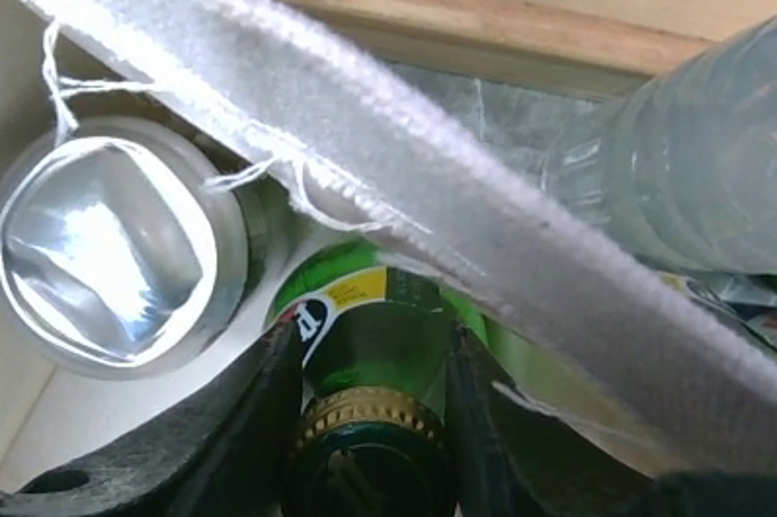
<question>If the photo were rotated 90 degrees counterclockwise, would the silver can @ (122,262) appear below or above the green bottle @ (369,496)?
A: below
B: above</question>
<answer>A</answer>
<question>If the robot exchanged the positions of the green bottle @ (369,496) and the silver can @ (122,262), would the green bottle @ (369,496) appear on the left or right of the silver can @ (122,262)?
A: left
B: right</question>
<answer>A</answer>
